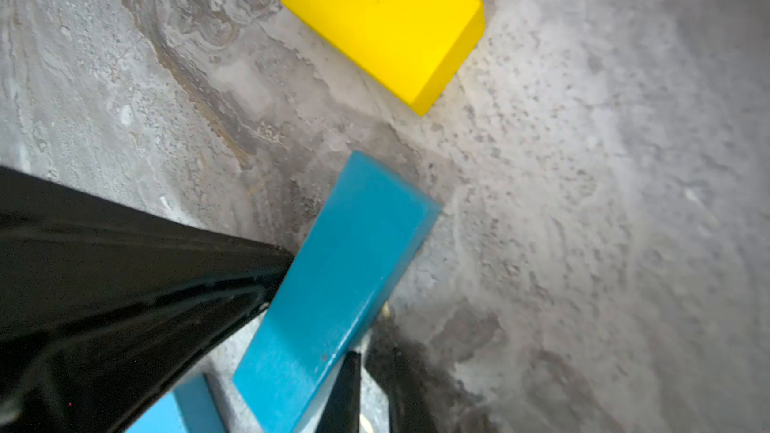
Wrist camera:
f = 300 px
Quick sanity check: is the teal block at (x=316, y=308) closer than 0.7 in to the end effector tips? No
Is the gripper lined up with the short yellow block at (x=392, y=13) to within 2 in? No
